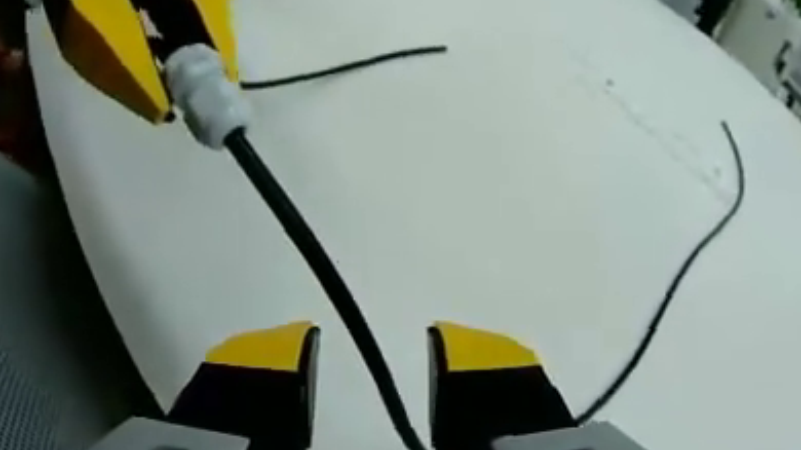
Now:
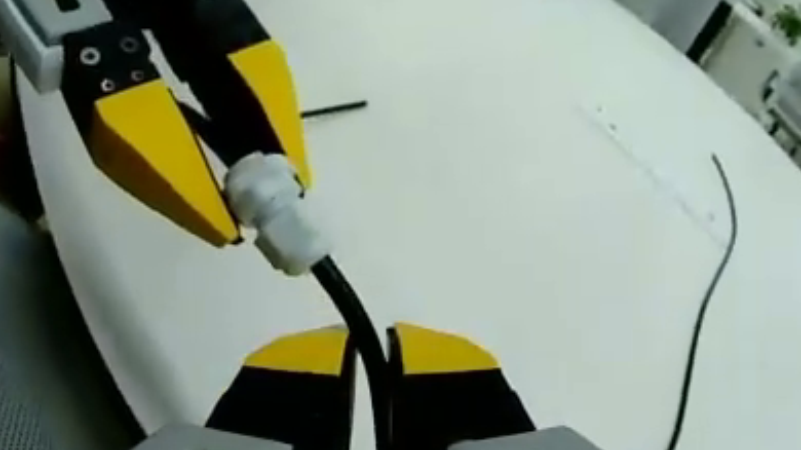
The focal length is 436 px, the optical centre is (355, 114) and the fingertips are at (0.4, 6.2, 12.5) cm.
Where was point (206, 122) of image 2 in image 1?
[158, 39]
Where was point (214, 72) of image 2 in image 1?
out of view
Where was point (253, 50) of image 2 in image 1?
out of view
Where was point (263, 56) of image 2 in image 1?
out of view
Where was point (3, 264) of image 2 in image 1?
[13, 221]
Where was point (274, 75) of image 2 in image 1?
out of view
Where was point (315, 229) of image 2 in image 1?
[232, 98]
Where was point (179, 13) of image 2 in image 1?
out of view
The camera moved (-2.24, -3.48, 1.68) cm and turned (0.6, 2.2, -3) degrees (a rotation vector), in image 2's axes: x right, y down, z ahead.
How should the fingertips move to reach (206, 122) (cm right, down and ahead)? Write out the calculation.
Match in image 1: (158, 39)
Lens distortion: too large to triangulate
Depth ≈ 13.3 cm
Right of the camera ≈ -4.7 cm
Down from the camera ≈ 0.2 cm
From the fingertips = (right, down, depth) − fingertips = (-4.7, 0.2, 13.3) − (0.4, 6.2, 12.5) = (-5.1, -6.0, 0.8) cm
Would closing now pinch that exact spot? no
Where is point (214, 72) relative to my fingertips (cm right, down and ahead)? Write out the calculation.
Match in image 1: out of view, so can't triangulate
Depth ≈ 13.2 cm
Right of the camera = (x − centre x) × depth ÷ focal length = (214 − 355) × 13.2 ÷ 436 = -4.3 cm
Down from the camera = (y − centre y) × depth ÷ focal length = (72 − 114) × 13.2 ÷ 436 = -1.3 cm
From the fingertips = (right, down, depth) − fingertips = (-4.3, -1.3, 13.2) − (0.4, 6.2, 12.5) = (-4.7, -7.5, 0.7) cm
Would closing now pinch that exact spot? no
